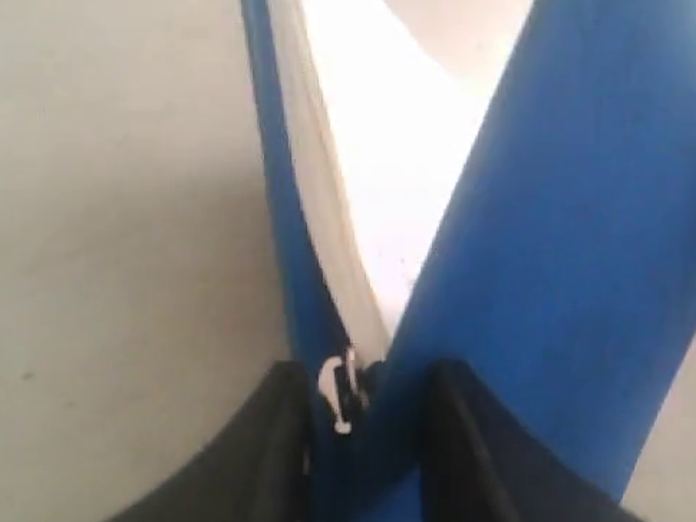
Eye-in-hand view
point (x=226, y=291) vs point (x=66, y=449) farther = Point (x=226, y=291)
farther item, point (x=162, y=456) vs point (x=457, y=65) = Point (x=457, y=65)
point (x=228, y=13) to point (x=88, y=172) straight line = 9.0 cm
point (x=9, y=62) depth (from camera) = 20.4 cm
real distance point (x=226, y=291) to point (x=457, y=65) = 17.6 cm
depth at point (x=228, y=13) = 25.9 cm
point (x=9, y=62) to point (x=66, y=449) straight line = 10.9 cm
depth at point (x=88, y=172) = 20.3 cm
